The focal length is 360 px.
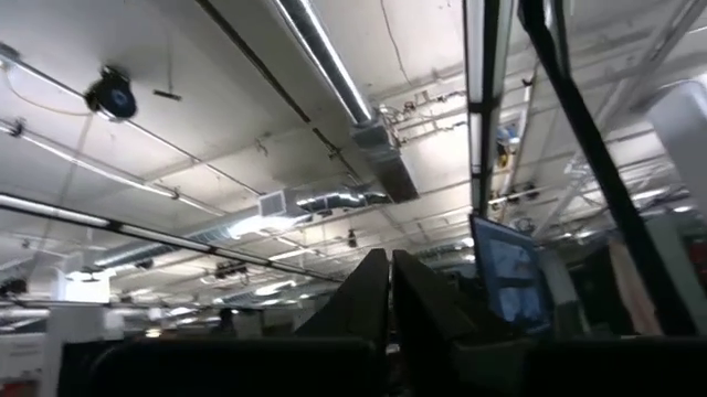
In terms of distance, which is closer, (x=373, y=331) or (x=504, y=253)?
(x=373, y=331)

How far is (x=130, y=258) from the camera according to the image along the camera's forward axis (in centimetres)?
393.1

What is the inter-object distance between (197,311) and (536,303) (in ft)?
15.832

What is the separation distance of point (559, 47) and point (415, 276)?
938mm

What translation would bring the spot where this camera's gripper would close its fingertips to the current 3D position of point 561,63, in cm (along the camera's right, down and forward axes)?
(46.1, -33.8, 70.5)

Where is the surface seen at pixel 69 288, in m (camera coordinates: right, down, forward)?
(-3.200, 0.962, 3.937)

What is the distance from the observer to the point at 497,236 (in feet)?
4.507

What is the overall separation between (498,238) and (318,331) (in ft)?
4.700

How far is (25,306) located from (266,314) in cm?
273.9

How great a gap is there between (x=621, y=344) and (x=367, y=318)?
39 mm

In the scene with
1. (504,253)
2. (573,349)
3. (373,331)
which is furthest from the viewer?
(504,253)

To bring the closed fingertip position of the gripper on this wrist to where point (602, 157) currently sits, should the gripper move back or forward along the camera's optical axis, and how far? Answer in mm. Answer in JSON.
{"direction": "forward", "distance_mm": 650}

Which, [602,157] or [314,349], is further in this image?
[602,157]

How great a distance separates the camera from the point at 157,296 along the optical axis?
504.1cm

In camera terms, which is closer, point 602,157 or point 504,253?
point 602,157

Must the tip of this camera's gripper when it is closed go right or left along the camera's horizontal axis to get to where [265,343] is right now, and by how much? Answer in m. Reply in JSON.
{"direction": "left", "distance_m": 0.019}

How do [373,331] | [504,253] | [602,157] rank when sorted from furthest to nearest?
[504,253], [602,157], [373,331]

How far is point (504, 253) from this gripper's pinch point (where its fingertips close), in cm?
141.0

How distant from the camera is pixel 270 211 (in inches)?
150.53

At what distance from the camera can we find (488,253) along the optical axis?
125.4 centimetres

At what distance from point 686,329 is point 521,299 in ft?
2.478

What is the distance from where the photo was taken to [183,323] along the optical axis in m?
5.015

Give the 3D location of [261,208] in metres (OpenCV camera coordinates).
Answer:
(-1.036, 0.076, 3.885)

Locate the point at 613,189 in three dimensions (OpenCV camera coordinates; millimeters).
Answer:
(538, -27, 743)

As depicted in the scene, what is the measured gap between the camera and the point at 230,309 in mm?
5171

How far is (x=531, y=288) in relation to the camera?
1543mm

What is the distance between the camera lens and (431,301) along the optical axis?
0.234ft
